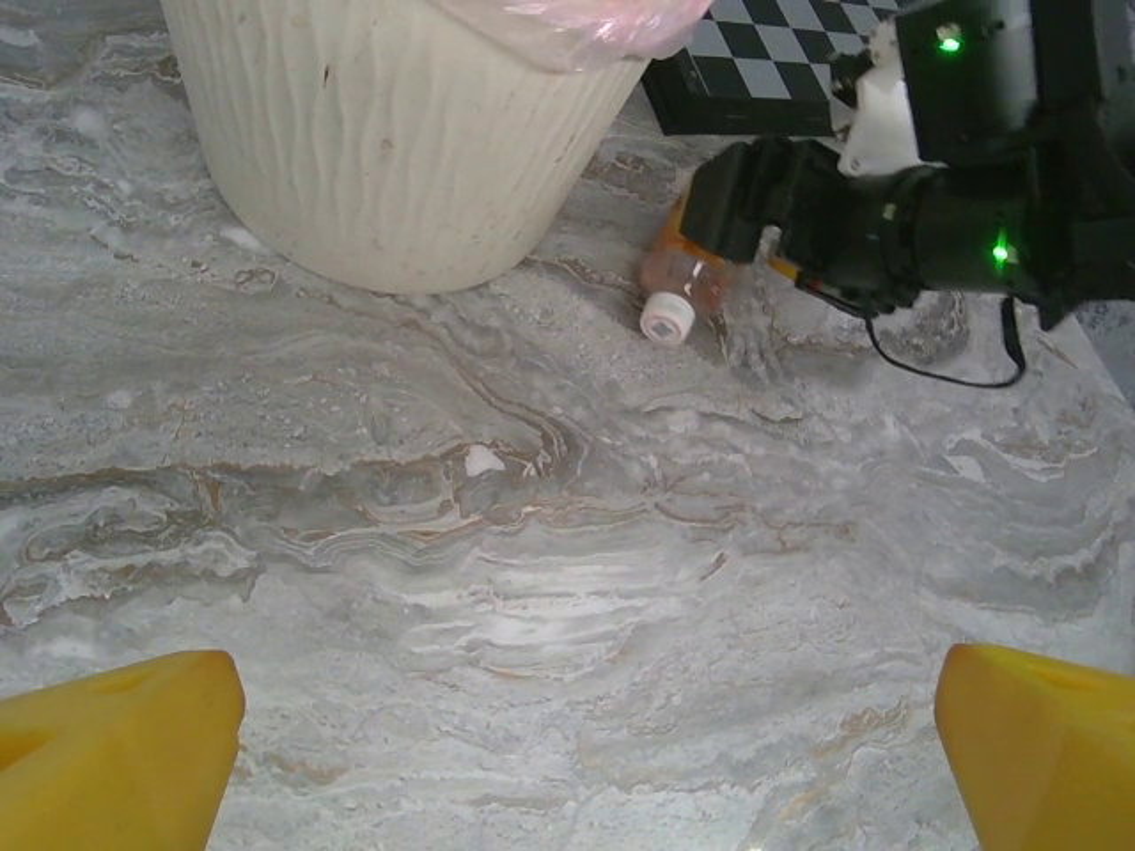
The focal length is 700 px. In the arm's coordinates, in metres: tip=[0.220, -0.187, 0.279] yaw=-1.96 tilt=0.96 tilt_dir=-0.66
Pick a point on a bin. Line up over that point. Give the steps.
Bin: pixel (387, 146)
Going straight down, the gripper lands at: (385, 745)
Offset right in the picture ≈ -0.039 m
Offset up in the picture ≈ 0.225 m
Picture right, in the arm's axes = (cos(yaw), sin(yaw)) = (cos(-1.96), sin(-1.96)) = (-0.379, -0.925)
Picture up, in the arm's axes = (-sin(yaw), cos(yaw)) = (0.925, -0.379)
Move = offset right * picture right + offset up * picture up = -0.039 * (-0.379, -0.925) + 0.225 * (0.925, -0.379) = (0.223, -0.049) m
Goal = tip + move = (0.220, -0.187) + (0.223, -0.049) = (0.443, -0.236) m
Length of the move = sqrt(0.223^2 + (-0.049)^2) = 0.228 m
Lined up already (within 0.02 m)? 0.228 >= 0.02, so no
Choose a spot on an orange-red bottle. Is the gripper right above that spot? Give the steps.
Orange-red bottle: pixel (683, 279)
Going straight down, the gripper lands at: (385, 745)
Offset right in the picture ≈ 0.139 m
Offset up in the picture ≈ 0.258 m
Picture right, in the arm's axes = (cos(yaw), sin(yaw)) = (cos(-1.96), sin(-1.96)) = (-0.379, -0.925)
Picture up, in the arm's axes = (-sin(yaw), cos(yaw)) = (0.925, -0.379)
Move = offset right * picture right + offset up * picture up = 0.139 * (-0.379, -0.925) + 0.258 * (0.925, -0.379) = (0.186, -0.226) m
Goal = tip + move = (0.220, -0.187) + (0.186, -0.226) = (0.406, -0.413) m
Length of the move = sqrt(0.186^2 + (-0.226)^2) = 0.293 m
Lined up (within 0.02 m)? 0.293 >= 0.02, so no
